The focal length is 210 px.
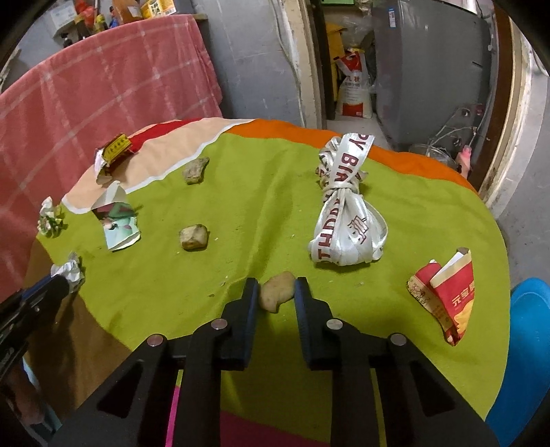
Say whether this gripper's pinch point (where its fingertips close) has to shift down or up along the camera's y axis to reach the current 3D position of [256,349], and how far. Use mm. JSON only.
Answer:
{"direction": "down", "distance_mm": 27}

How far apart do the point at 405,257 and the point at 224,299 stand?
11.4 centimetres

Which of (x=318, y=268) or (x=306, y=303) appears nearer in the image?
(x=306, y=303)

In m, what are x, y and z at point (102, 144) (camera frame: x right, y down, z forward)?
(-0.254, -0.127, 0.220)

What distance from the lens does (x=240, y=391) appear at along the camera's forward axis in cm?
8.3

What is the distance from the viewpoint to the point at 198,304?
0.115 m

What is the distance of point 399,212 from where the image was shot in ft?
0.447

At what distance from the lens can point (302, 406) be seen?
0.247 ft

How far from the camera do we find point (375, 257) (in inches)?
4.42

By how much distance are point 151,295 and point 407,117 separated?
1027 millimetres

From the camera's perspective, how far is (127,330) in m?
0.100

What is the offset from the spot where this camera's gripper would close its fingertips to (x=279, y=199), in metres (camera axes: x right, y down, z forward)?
(0.004, -0.058, 0.026)

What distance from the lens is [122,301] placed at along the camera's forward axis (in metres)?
0.112

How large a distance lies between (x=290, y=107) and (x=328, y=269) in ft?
1.790

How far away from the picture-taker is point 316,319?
3.24 inches

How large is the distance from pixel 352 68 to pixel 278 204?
1369 mm

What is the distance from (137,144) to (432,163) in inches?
13.70

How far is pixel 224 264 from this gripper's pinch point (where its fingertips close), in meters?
0.035

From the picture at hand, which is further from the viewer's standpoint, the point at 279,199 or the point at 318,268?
the point at 279,199

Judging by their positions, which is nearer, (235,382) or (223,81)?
(235,382)

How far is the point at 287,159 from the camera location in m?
0.178

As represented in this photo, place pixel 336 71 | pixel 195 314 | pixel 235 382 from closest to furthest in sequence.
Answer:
pixel 235 382, pixel 195 314, pixel 336 71

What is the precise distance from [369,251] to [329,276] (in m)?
0.028

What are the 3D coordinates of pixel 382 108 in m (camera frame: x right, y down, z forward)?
(0.631, -0.694, 0.947)

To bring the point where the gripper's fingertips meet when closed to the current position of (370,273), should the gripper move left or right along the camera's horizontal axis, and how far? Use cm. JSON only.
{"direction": "right", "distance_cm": 5.7}

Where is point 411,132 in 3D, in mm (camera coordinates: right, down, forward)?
(630, -440, 730)

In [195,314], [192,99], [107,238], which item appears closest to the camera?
[195,314]
